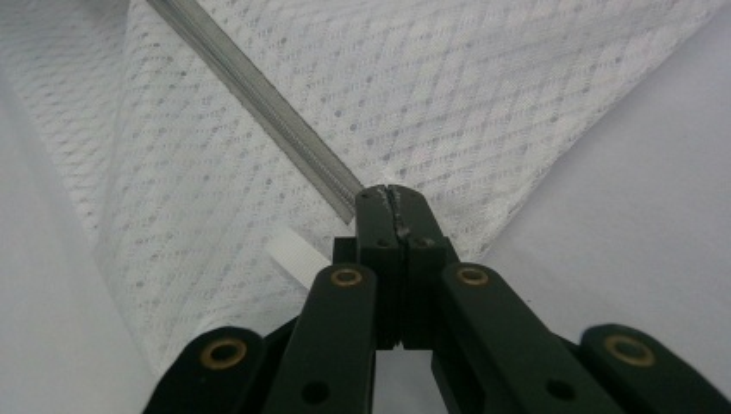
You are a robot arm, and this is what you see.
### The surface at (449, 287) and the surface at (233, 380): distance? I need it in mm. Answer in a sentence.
A string stretched from the surface at (449, 287) to the surface at (233, 380) would measure 38mm.

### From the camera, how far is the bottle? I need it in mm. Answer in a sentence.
I don't see the bottle anywhere in the frame.

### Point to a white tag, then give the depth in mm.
(293, 254), 96mm

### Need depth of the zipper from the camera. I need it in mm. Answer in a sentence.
The distance between the camera and the zipper comes out to 125mm.

